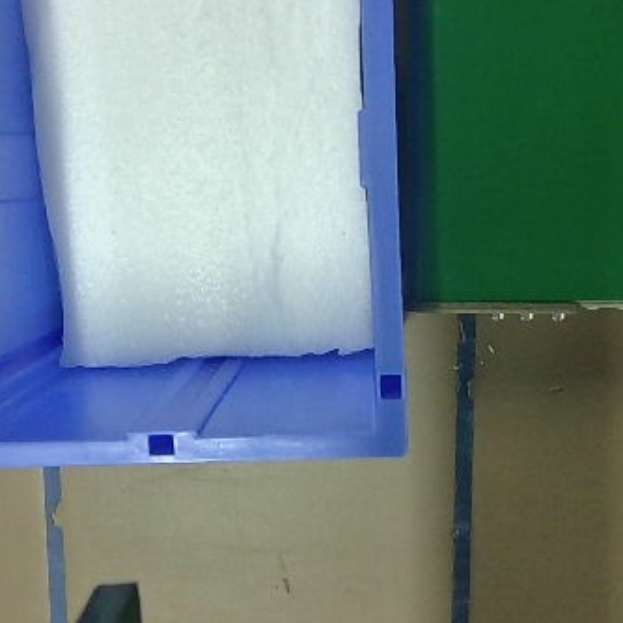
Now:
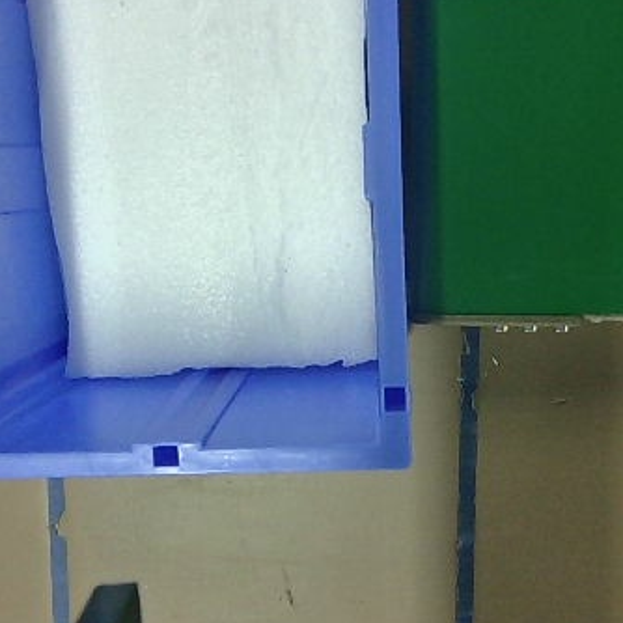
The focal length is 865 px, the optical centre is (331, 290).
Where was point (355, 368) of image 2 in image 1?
[350, 356]
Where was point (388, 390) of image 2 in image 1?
[384, 378]
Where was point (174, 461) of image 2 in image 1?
[169, 450]
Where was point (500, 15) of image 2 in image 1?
[496, 1]
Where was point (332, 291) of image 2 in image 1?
[328, 280]
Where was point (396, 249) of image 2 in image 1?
[392, 236]
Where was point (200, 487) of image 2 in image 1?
[196, 476]
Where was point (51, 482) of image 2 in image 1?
[47, 471]
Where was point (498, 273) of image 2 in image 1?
[495, 260]
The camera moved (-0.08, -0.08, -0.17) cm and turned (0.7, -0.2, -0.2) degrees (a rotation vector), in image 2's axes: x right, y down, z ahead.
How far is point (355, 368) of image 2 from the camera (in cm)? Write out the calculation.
Match in image 1: (350, 356)
Lens distortion: small
Corrected for the turn = (350, 356) rotated by (-0.7, 0.2, 0.2) degrees = (353, 367)
Disparity in x = 353 − 355 = -2 px, too small to triangulate
Depth ≈ 45.4 cm
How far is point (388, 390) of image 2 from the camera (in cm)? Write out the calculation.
Match in image 1: (384, 378)
Lens distortion: small
Corrected for the turn = (384, 378) rotated by (-0.7, 0.2, 0.2) degrees = (387, 389)
Disparity in x = 387 − 388 = -1 px, too small to triangulate
Depth ≈ 34.4 cm
